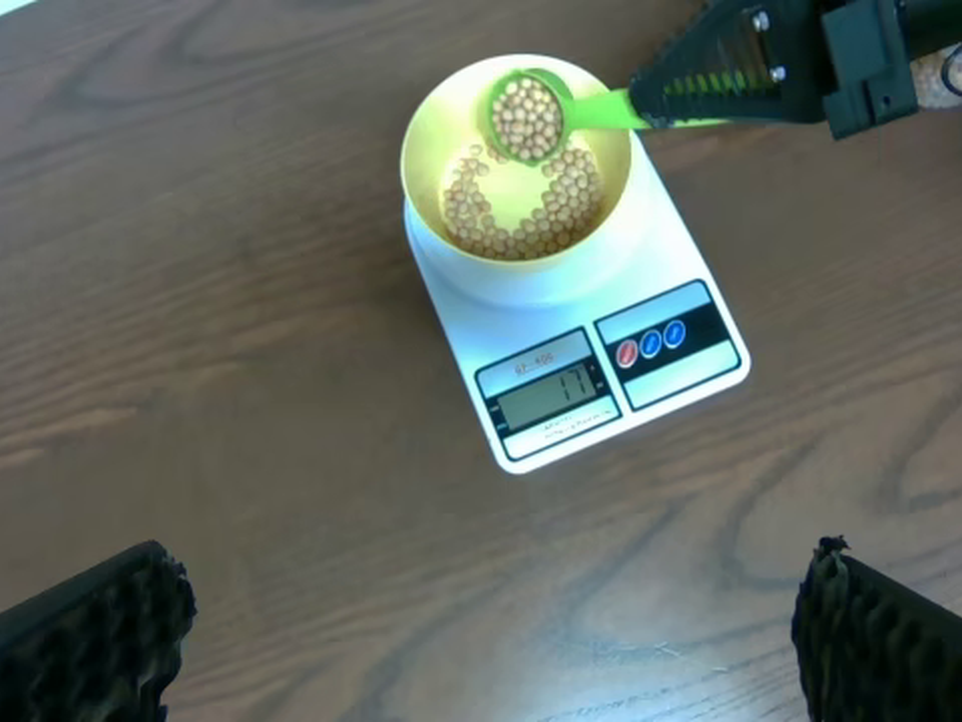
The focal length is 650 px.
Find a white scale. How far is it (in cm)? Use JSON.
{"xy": [584, 362], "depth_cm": 36.4}
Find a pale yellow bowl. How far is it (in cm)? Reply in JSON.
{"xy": [441, 137], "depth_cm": 36.3}
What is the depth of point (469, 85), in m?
0.351
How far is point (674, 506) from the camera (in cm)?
35.9
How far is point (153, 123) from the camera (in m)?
0.457
